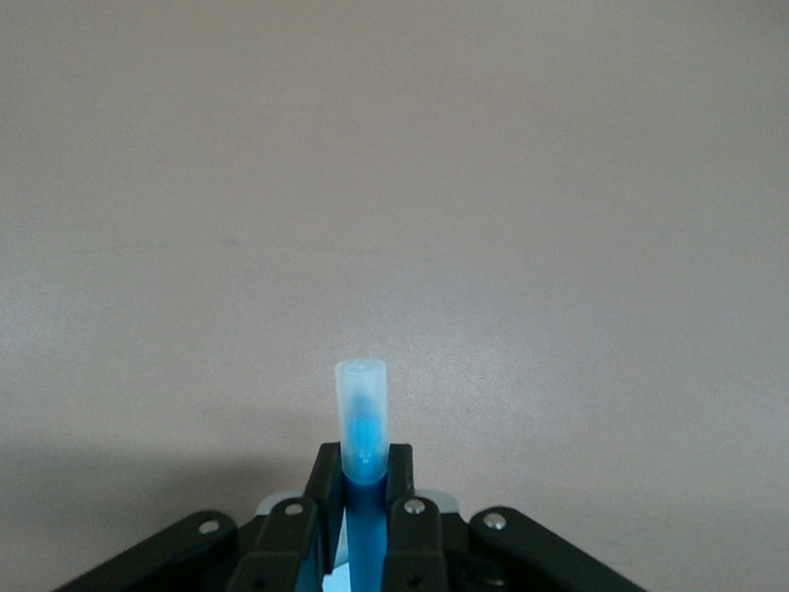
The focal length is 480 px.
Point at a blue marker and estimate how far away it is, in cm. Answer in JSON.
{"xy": [360, 376], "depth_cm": 13.6}
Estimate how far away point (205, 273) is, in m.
0.272
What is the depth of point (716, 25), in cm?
37.5
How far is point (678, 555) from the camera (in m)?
0.270
